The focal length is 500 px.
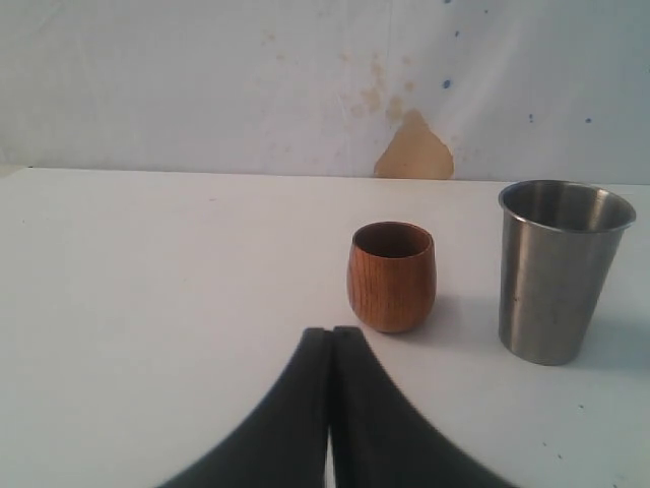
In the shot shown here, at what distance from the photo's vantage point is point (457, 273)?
19.72 inches

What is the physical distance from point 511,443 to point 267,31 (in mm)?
527

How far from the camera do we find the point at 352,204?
64.5cm

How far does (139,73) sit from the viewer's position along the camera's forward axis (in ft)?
2.245

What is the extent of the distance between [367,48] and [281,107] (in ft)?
0.450

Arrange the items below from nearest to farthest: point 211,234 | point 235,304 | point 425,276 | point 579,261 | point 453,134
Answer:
point 579,261, point 425,276, point 235,304, point 211,234, point 453,134

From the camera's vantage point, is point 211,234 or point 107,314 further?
point 211,234

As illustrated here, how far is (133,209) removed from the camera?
2.101ft

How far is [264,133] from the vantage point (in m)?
0.701

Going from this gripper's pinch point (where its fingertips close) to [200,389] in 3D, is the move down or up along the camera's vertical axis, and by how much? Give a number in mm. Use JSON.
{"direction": "down", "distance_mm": 92}

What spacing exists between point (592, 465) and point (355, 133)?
474 millimetres

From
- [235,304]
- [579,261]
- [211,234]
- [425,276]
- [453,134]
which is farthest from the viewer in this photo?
[453,134]

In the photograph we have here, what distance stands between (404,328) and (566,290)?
0.126 m

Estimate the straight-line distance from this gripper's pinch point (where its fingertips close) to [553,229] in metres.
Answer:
0.260

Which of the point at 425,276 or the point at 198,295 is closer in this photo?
the point at 425,276

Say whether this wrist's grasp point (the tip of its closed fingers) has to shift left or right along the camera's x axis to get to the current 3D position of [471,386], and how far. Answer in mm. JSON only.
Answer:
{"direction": "right", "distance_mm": 108}

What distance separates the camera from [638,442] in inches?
12.82

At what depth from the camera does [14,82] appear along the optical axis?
718 mm

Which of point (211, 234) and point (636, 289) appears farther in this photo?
point (211, 234)

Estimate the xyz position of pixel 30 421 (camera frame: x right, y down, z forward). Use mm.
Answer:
(-200, 137, 346)

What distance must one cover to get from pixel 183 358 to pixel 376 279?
0.166 metres

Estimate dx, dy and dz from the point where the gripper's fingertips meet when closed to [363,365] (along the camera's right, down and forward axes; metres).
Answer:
(0.006, -0.005, -0.025)

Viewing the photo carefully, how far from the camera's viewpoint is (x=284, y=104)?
67.6cm

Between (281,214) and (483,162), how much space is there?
28.3cm

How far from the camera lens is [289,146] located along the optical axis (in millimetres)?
706

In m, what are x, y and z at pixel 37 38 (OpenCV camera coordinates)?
(-0.386, -0.247, 0.681)

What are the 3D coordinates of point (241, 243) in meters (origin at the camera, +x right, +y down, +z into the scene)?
(-0.092, 0.025, 0.562)
